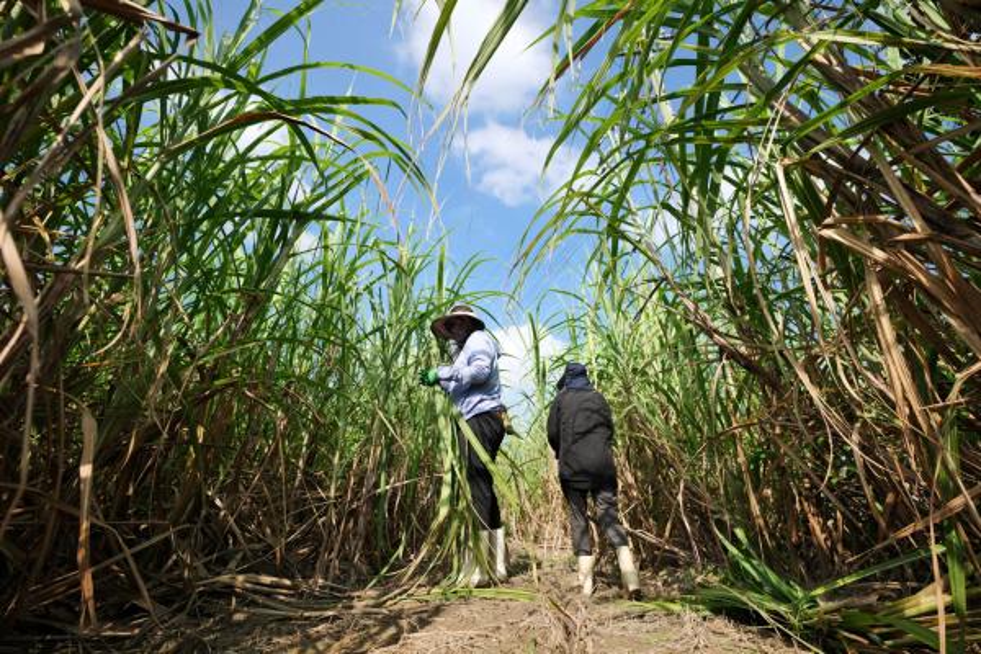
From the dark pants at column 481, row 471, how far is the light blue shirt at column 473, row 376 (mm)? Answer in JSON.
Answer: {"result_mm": 594}
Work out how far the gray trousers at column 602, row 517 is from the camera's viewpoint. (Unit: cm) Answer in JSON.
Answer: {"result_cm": 457.3}
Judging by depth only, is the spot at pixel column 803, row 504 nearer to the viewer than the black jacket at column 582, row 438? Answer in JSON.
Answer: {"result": true}
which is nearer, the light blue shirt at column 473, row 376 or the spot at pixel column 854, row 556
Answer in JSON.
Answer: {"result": "spot at pixel column 854, row 556"}
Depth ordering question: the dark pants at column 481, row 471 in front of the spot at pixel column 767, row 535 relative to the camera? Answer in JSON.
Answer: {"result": false}
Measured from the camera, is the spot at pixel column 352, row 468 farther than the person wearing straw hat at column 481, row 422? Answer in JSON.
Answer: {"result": false}
